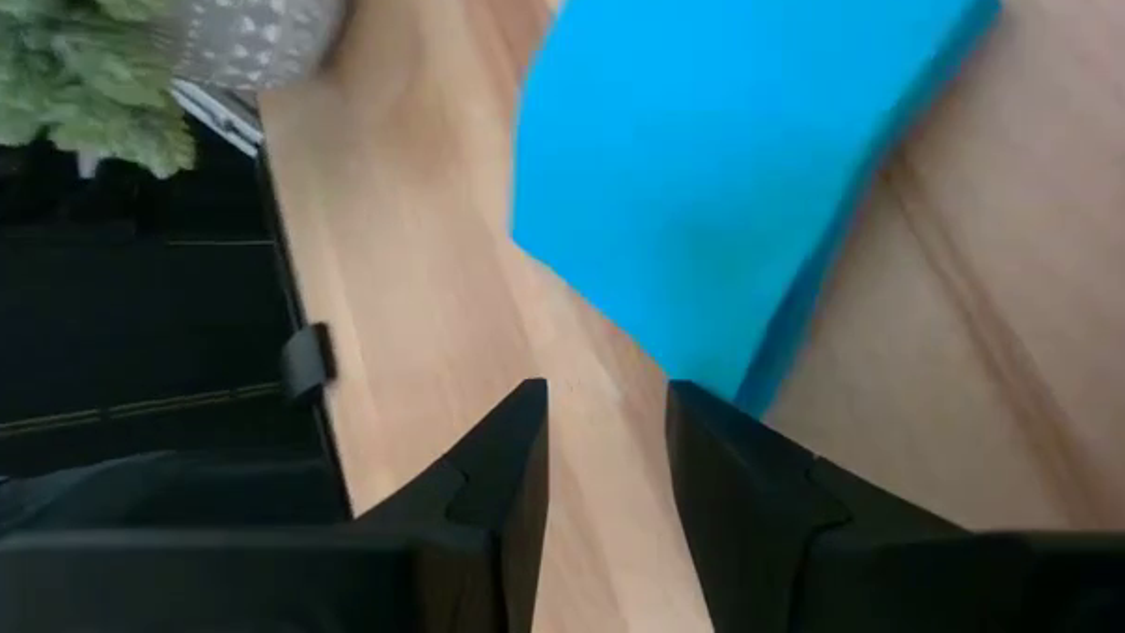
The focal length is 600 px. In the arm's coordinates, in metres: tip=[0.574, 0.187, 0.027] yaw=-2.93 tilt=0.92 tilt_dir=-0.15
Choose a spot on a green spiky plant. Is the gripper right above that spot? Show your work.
Green spiky plant: pixel (55, 60)
Where the gripper would land: (671, 388)
Offset right in the picture: about -0.146 m
Offset up in the picture: about 0.082 m
Picture right, in the arm's axes = (cos(yaw), sin(yaw)) = (cos(-2.93), sin(-2.93)) = (-0.978, -0.210)
Picture up, in the arm's axes = (-sin(yaw), cos(yaw)) = (0.210, -0.978)
Move = offset right * picture right + offset up * picture up = -0.146 * (-0.978, -0.210) + 0.082 * (0.210, -0.978) = (0.160, -0.050) m
Target = tip + move = (0.574, 0.187) + (0.160, -0.050) = (0.734, 0.137) m
Distance to move = sqrt(0.160^2 + (-0.050)^2) = 0.168 m
Lined up (within 0.02 m)? 0.168 >= 0.02, so no
